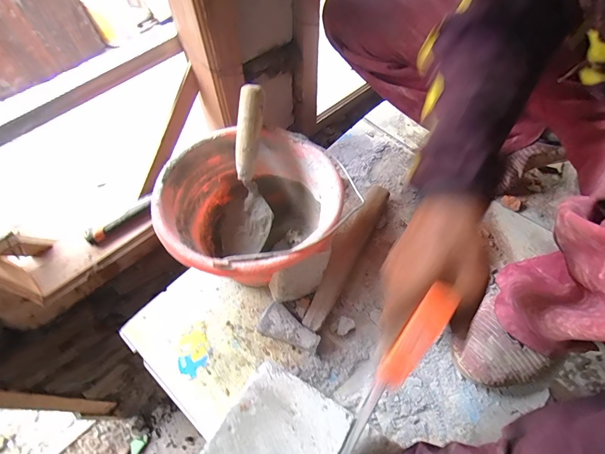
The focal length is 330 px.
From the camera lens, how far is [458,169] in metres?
0.239

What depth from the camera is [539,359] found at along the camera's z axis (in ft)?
1.457

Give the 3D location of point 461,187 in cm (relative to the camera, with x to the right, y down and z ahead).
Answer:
(11.5, -2.9, 23.7)

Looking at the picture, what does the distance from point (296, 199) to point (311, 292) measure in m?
0.160

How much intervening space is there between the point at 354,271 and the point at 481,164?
0.330m

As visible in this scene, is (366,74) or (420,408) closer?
(420,408)

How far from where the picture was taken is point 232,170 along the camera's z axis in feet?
1.797

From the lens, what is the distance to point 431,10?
46.8 cm

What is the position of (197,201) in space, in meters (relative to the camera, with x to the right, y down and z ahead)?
(-0.166, -0.039, 0.516)

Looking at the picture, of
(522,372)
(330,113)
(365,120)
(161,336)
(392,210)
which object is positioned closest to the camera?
(522,372)

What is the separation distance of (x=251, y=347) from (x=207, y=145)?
307 millimetres

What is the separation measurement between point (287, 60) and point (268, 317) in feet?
1.489

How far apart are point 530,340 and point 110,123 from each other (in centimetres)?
73.8

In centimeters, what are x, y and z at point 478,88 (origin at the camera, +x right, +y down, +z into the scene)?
(14.1, -11.1, 26.4)

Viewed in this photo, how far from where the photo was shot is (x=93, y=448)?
41.78 inches

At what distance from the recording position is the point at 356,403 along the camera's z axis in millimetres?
445

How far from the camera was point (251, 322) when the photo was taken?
50.6 centimetres

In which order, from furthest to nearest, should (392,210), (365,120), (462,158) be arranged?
(365,120) > (392,210) > (462,158)

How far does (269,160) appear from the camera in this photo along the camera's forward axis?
1.730 ft

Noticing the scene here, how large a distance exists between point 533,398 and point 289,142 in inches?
19.44

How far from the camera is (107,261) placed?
595 millimetres

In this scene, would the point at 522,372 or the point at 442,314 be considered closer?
the point at 442,314
